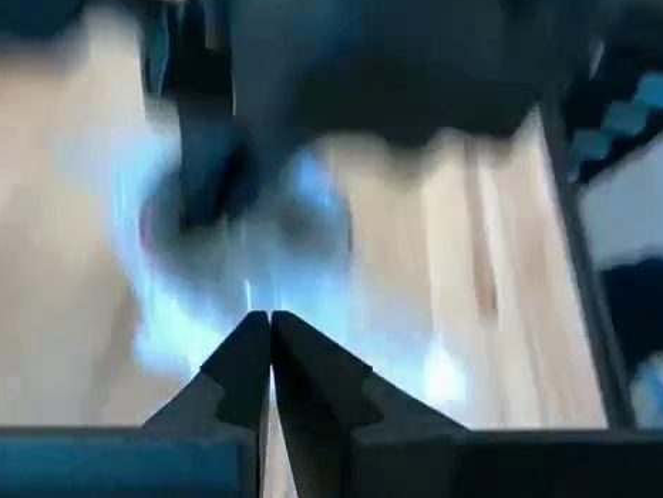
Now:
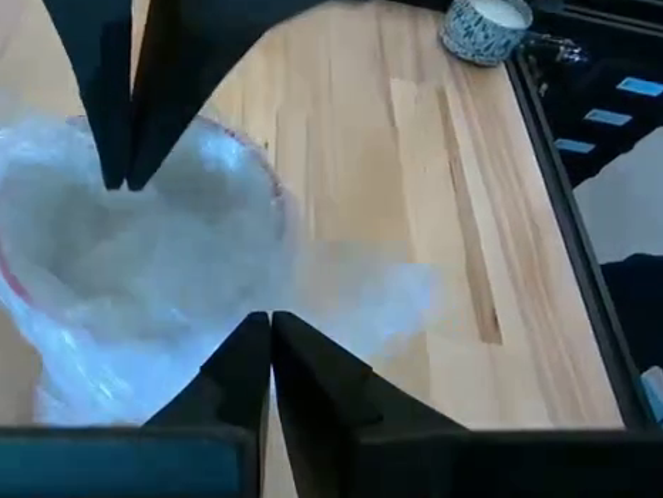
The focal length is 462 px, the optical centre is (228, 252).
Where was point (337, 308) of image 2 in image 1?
[357, 290]
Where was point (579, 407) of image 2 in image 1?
[563, 387]
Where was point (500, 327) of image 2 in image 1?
[499, 315]
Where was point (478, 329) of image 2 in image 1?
[479, 315]
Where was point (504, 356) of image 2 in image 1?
[499, 338]
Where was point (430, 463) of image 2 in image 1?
on the gripper
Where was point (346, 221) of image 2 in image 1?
[369, 216]
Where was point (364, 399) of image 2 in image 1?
on the gripper
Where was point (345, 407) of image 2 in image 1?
on the gripper
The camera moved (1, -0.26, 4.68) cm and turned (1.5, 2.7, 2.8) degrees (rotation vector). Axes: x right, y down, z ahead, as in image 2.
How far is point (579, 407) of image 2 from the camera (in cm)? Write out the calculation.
In image 1: (563, 387)
Lens distortion: small
Corrected for the turn = (563, 387) rotated by (-1.5, -2.7, -2.8) degrees = (539, 380)
Shift in x = 539 - 579 = -40 px
Pixels from centre = 539 - 228 = 311 px
Depth = (focal length · move right - pixels from centre · move ahead) / shift = (462 · 1 - 311 · 4.68) / (-40) = (462 - 1455.48) / (-40) = -993.48 / (-40) = 24.8 cm
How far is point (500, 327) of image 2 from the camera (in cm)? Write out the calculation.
In image 1: (499, 315)
Lens distortion: small
Corrected for the turn = (499, 315) rotated by (-1.5, -2.7, -2.8) degrees = (474, 313)
Shift in x = 474 - 500 = -26 px
Pixels from centre = 474 - 228 = 246 px
Depth = (focal length · move right - pixels from centre · move ahead) / shift = (462 · 1 - 246 · 4.68) / (-26) = (462 - 1151.28) / (-26) = -689.28 / (-26) = 26.5 cm
